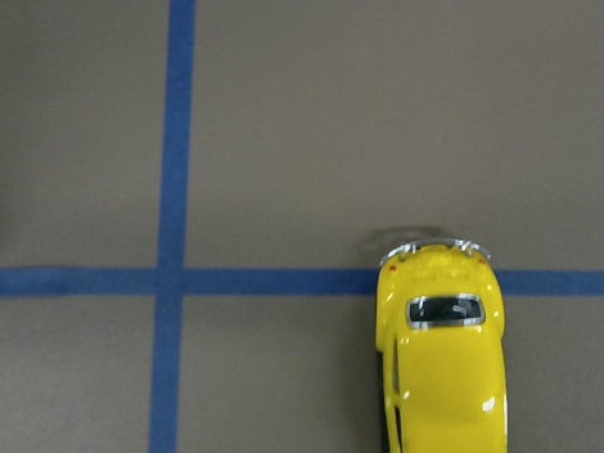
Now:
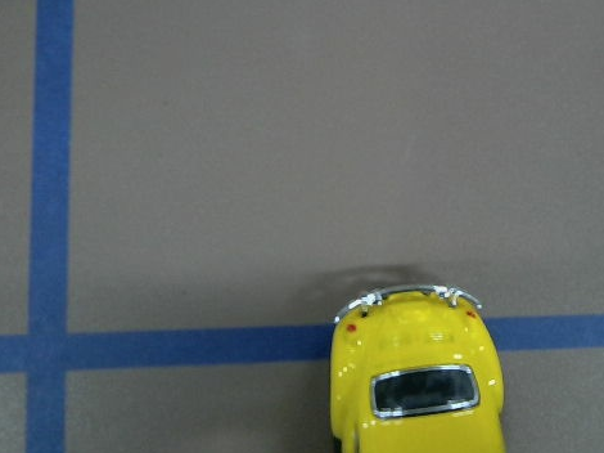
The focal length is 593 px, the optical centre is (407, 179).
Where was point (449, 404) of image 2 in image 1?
[462, 320]
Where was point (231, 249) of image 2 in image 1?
[305, 210]
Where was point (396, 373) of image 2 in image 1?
[424, 298]
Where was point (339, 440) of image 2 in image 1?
[381, 353]
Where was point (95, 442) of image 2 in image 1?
[203, 348]
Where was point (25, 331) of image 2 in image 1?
[154, 265]
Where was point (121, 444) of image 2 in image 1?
[221, 351]
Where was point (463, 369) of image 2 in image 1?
[474, 299]
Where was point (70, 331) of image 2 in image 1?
[186, 266]
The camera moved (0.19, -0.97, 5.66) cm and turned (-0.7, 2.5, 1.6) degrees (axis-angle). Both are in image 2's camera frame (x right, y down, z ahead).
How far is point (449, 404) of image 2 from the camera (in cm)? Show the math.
Same point in image 1: (462, 320)
Lens distortion: small
Without the rotation = (462, 320) rotated by (0.7, -2.5, -1.6) degrees = (440, 311)
Parallax in y = 311 − 404 = -93 px
Pixels from centre = 311 − 179 = 132 px
Depth = (focal length × move down − pixels from centre × move ahead) ÷ parallax = (593 × (-0.97) − 132 × 5.66) ÷ (-93) = (-575.21 − 747.12) ÷ (-93) = -1322.33 ÷ (-93) = 14.2 cm
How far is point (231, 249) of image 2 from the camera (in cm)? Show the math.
Same point in image 1: (305, 210)
Lens distortion: small
Without the rotation = (305, 210) rotated by (0.7, -2.5, -1.6) degrees = (279, 206)
Parallax in x = 279 − 231 = 48 px
Pixels from centre = 279 − 407 = -128 px
Depth = (focal length × move right − pixels from centre × move ahead) ÷ parallax = (593 × 0.19 − (-128) × 5.66) ÷ 48 = (112.67 − (-724.48)) ÷ 48 = 837.15 ÷ 48 = 17.4 cm
